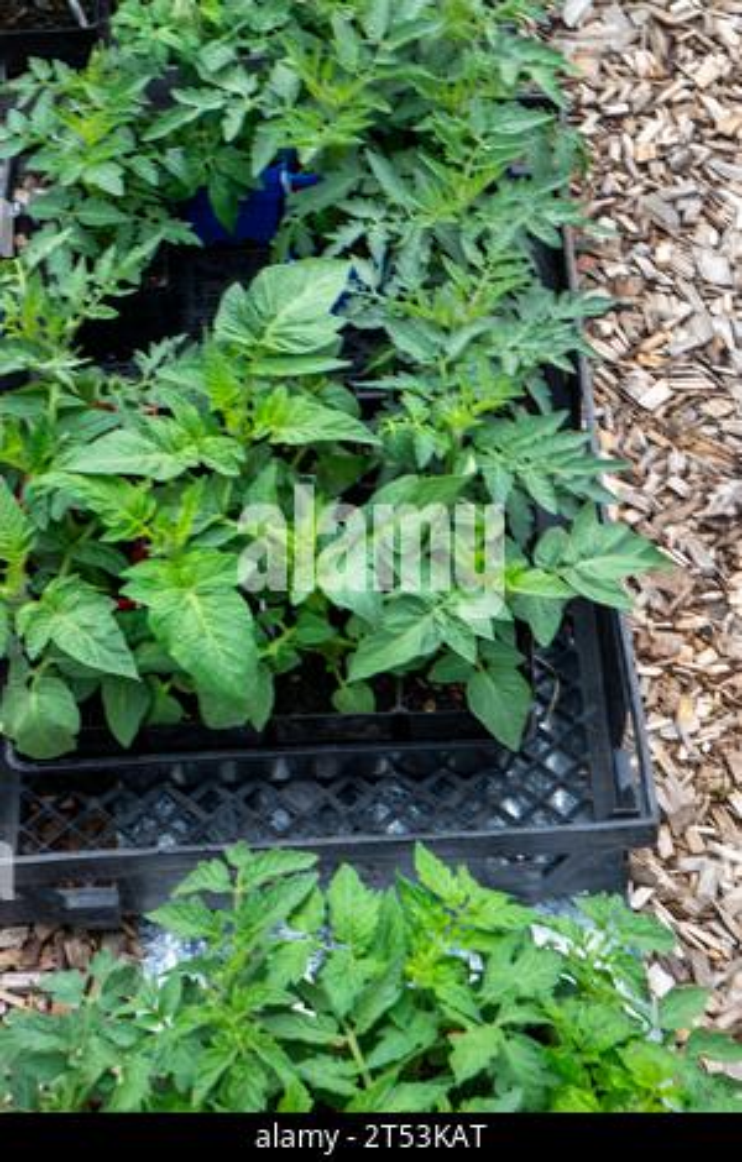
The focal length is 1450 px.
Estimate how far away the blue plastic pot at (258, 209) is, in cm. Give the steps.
Opposite edges: (191, 226), (316, 179)
Actual size ≈ 31.6 cm
Apparent size = √((316 − 191)² + (226 − 179)²) = 134 px
Distance = focal length × actual size / apparent size = 1450 × 31.6 / 134 = 341.9 cm
